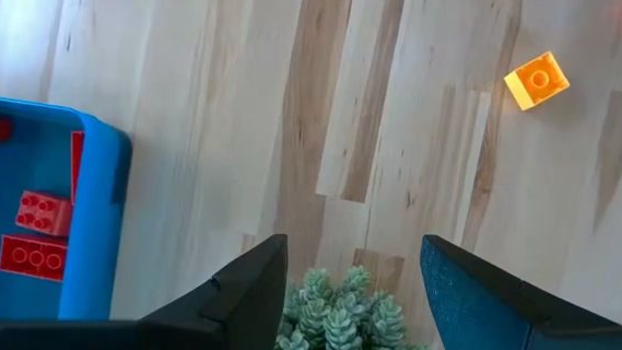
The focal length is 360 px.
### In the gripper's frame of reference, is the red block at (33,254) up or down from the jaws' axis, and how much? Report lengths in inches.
4.0 in down

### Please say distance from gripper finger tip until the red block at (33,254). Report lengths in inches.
Approximately 13.3 in

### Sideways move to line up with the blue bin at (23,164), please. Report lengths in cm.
30.1 cm left

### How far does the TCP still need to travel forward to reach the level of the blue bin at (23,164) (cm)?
Approximately 22.4 cm

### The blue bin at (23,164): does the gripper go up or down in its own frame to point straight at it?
Down

